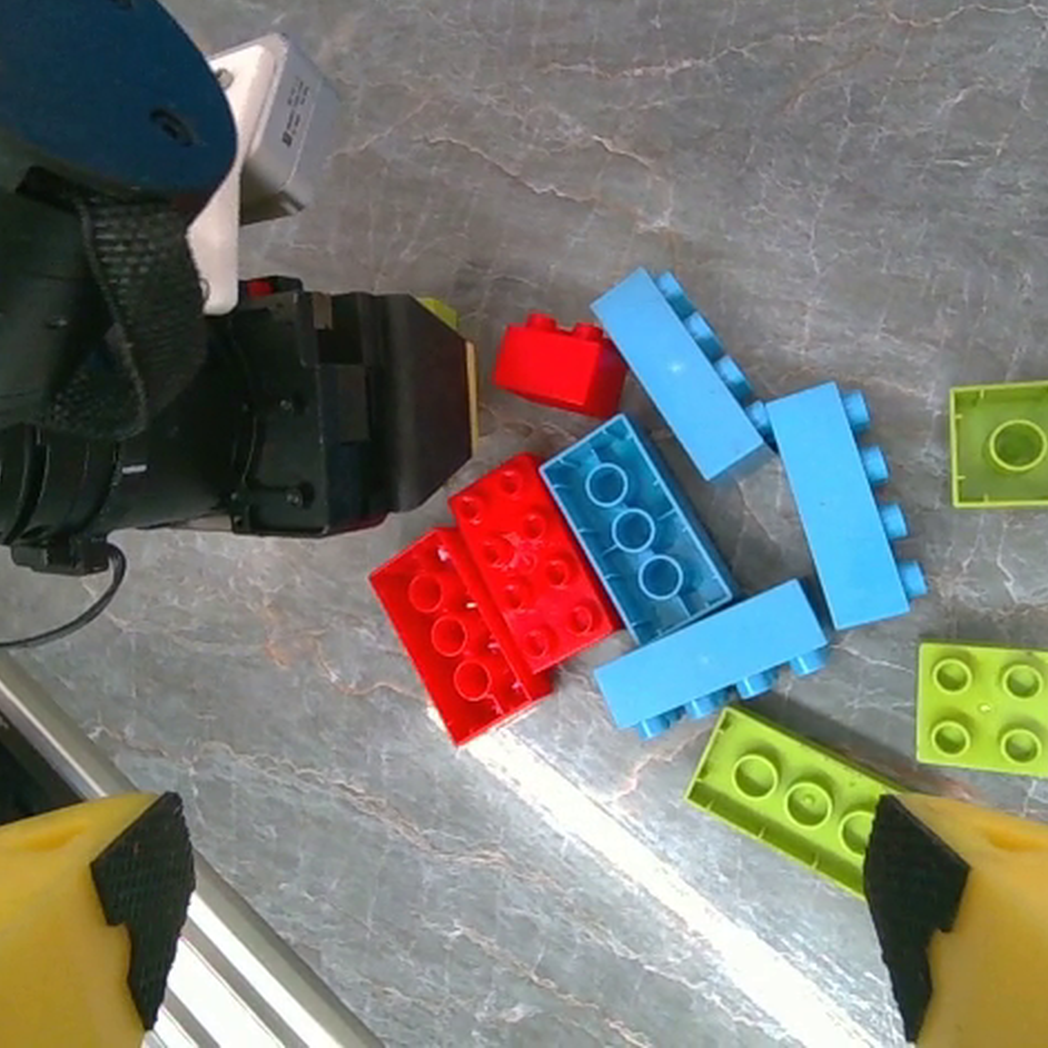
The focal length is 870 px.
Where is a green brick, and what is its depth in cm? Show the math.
Location: (1020, 437)
Edges: (1019, 383), (1024, 505)
Span in the image = sqrt((1024 - 1019)**2 + (505 - 383)**2) = 122 px
Real span ~ 3.1 cm
Distance from the camera = focal length * real span / span in the image = 870 * 3.1 / 122 = 22.1 cm
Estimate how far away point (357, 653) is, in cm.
31.8
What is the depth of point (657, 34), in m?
0.287
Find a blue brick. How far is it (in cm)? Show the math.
Location: (675, 357)
Edges: (626, 280), (749, 465)
Span in the image = sqrt((749 - 626)**2 + (465 - 280)**2) = 222 px
Real span ~ 6.5 cm
Distance from the camera = focal length * real span / span in the image = 870 * 6.5 / 222 = 25.5 cm
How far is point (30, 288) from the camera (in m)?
0.115
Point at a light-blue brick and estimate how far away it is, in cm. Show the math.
Location: (724, 657)
Edges: (609, 707), (818, 618)
Span in the image = sqrt((818 - 609)**2 + (707 - 618)**2) = 227 px
Real span ~ 6.3 cm
Distance from the camera = focal length * real span / span in the image = 870 * 6.3 / 227 = 24.1 cm
